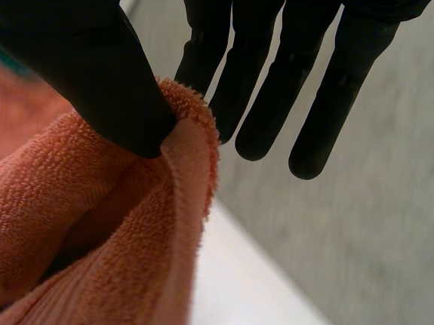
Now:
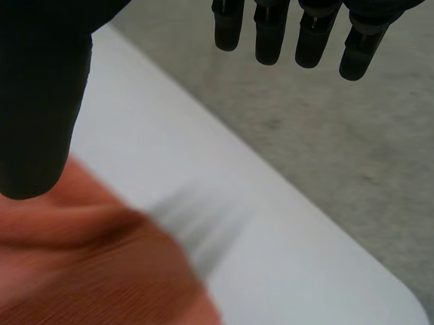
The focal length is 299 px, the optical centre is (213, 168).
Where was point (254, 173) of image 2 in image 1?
[263, 277]
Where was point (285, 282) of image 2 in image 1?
out of view
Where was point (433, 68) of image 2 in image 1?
[419, 207]
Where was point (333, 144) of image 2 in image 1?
[336, 259]
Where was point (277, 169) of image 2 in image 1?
[284, 274]
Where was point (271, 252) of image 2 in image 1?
out of view
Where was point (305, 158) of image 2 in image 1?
[310, 268]
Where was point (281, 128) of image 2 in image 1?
[290, 238]
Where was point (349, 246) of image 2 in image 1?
out of view
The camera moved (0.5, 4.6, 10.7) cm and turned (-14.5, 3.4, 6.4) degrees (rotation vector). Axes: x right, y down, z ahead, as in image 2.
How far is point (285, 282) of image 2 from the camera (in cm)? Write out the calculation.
In image 1: out of view, so can't triangulate
Depth by eye ≈ 36.1 cm
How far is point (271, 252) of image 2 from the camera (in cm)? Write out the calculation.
In image 1: out of view, so can't triangulate
Depth by eye ≈ 39.1 cm
